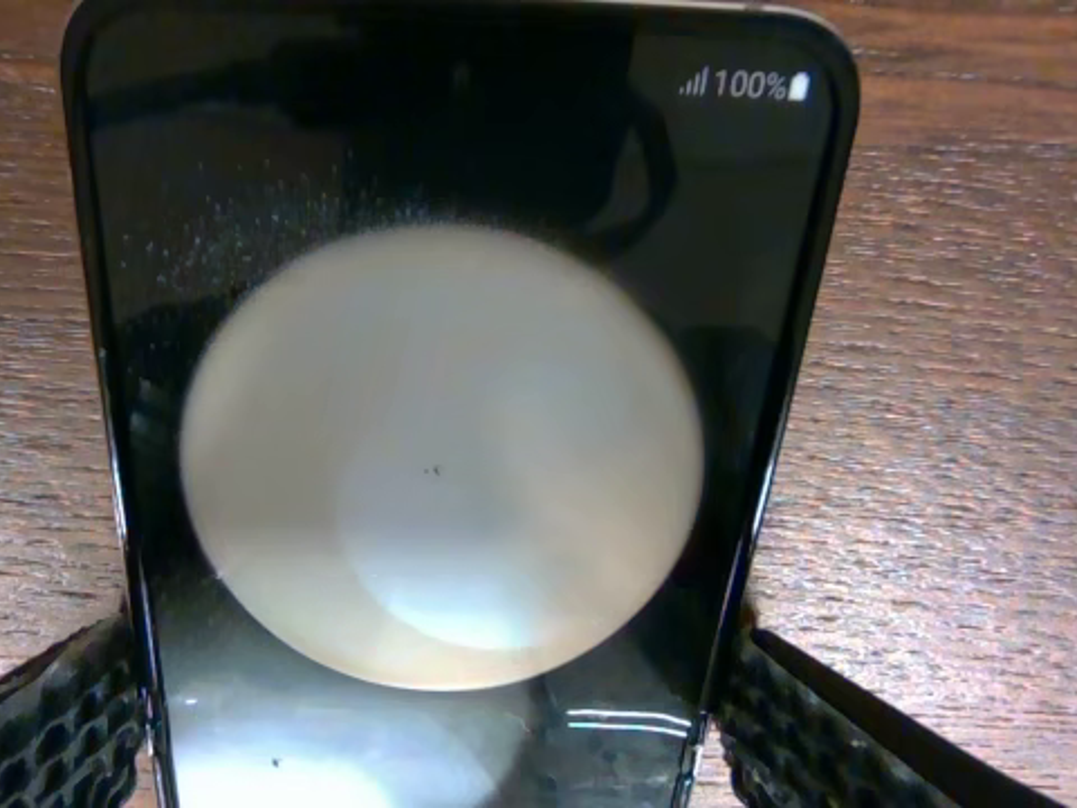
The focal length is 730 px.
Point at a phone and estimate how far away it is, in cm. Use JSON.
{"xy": [620, 133], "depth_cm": 6.5}
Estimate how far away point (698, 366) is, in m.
0.07
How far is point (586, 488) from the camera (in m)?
0.08
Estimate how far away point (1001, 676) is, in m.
0.10
